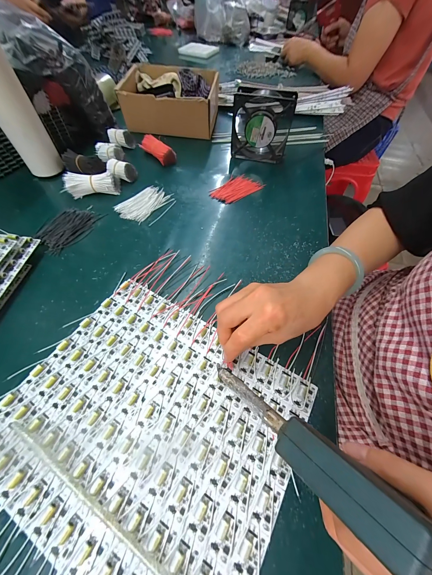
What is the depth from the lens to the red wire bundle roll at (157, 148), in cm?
49.4
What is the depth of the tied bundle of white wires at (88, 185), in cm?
42.2
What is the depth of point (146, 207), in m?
0.415
